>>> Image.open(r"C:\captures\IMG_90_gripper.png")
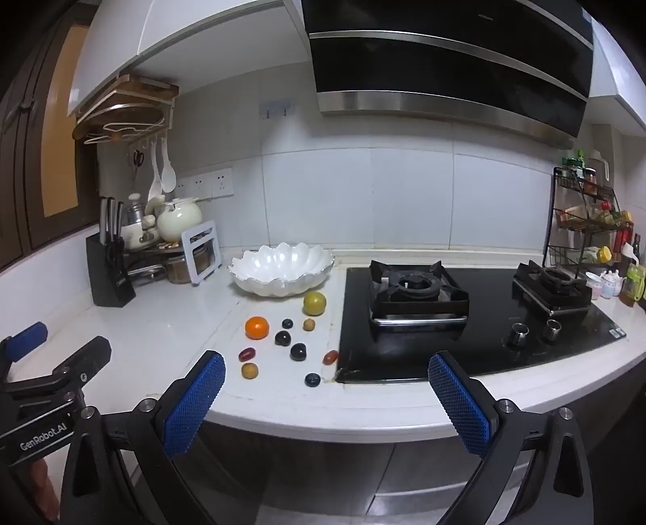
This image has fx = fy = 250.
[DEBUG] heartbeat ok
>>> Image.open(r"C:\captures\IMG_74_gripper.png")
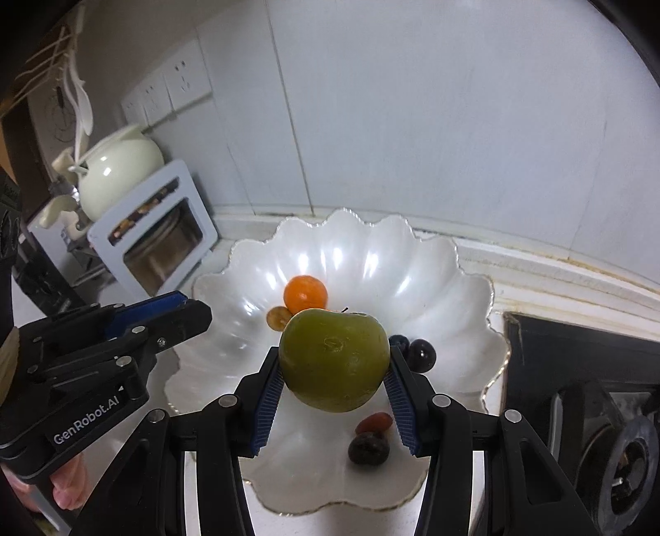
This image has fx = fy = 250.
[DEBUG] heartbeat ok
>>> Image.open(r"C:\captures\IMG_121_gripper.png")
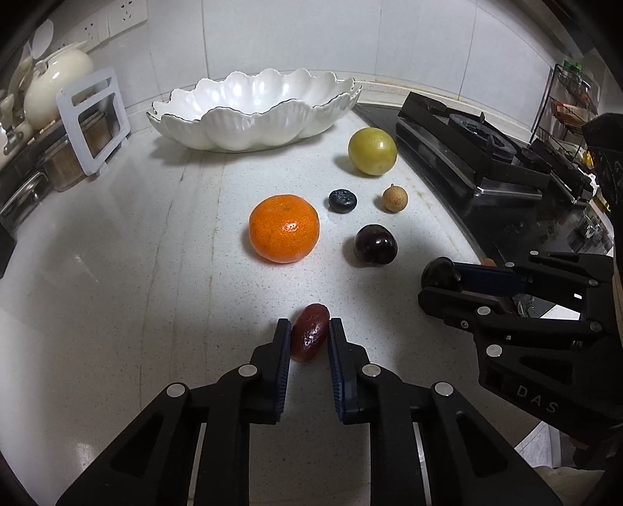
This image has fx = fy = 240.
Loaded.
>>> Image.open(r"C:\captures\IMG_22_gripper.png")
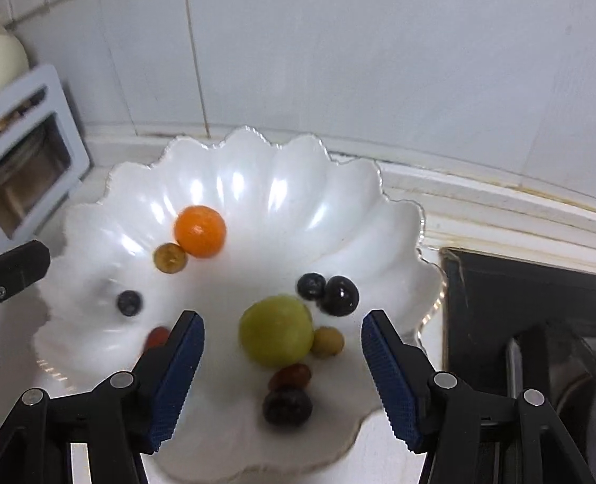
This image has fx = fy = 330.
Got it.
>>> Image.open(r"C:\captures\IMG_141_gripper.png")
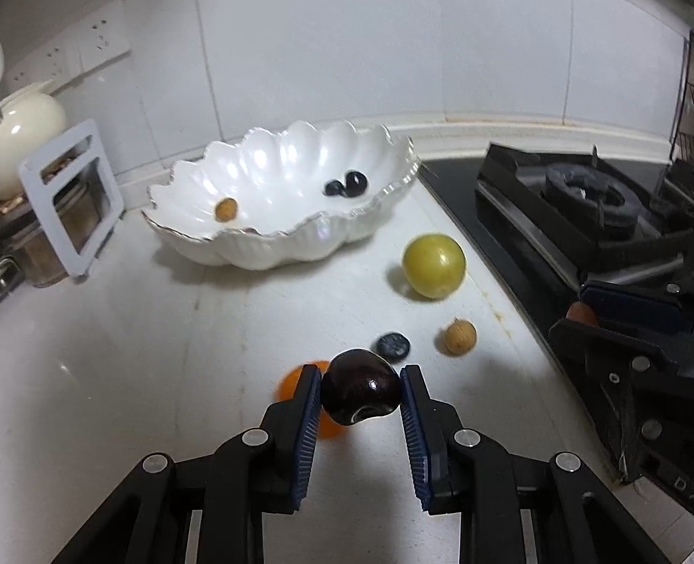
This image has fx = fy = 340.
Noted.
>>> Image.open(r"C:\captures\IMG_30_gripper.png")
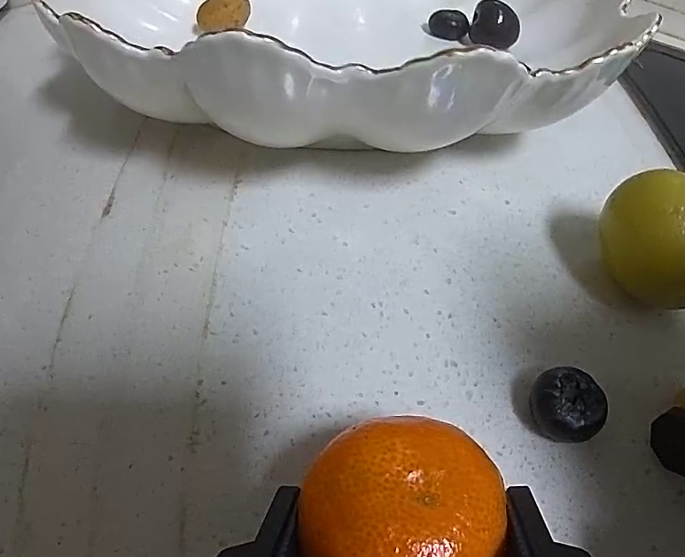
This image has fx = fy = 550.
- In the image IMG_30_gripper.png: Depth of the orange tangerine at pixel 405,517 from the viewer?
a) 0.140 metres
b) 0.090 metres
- b) 0.090 metres
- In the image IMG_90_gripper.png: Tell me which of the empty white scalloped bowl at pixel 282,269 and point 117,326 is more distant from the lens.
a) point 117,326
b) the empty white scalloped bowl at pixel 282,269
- b) the empty white scalloped bowl at pixel 282,269
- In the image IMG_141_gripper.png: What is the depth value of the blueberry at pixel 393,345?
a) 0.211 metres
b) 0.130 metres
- a) 0.211 metres
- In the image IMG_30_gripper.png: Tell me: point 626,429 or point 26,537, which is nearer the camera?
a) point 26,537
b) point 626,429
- a) point 26,537
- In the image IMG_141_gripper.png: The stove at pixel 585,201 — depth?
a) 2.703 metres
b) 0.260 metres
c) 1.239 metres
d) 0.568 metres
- b) 0.260 metres
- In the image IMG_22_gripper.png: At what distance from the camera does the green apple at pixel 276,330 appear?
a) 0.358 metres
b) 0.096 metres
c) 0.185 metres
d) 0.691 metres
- c) 0.185 metres
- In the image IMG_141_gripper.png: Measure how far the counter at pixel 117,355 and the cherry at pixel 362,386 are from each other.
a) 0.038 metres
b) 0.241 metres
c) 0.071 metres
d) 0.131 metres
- b) 0.241 metres
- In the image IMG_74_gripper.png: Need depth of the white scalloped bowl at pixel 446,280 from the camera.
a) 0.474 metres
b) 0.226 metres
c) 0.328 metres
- b) 0.226 metres
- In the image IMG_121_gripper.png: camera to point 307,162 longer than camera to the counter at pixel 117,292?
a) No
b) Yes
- b) Yes
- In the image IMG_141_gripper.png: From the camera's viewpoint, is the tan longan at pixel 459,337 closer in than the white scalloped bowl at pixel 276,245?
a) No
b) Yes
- b) Yes
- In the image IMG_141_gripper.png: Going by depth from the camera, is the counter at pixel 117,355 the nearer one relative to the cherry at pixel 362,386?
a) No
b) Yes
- a) No
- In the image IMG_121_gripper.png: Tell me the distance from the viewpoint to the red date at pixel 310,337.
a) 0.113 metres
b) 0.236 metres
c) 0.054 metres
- a) 0.113 metres
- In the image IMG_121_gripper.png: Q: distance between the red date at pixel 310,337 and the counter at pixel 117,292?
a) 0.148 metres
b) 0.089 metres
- a) 0.148 metres
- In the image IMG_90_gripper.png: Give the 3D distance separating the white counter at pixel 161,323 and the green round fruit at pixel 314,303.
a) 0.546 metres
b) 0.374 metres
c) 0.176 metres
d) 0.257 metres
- b) 0.374 metres
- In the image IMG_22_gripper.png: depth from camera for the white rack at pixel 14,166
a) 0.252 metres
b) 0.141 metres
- a) 0.252 metres
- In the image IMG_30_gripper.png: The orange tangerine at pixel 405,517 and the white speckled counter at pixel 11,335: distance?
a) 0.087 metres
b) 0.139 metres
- b) 0.139 metres
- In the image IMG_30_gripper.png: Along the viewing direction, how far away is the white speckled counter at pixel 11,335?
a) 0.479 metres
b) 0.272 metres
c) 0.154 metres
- c) 0.154 metres
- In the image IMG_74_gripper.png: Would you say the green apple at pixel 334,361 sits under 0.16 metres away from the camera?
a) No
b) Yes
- b) Yes
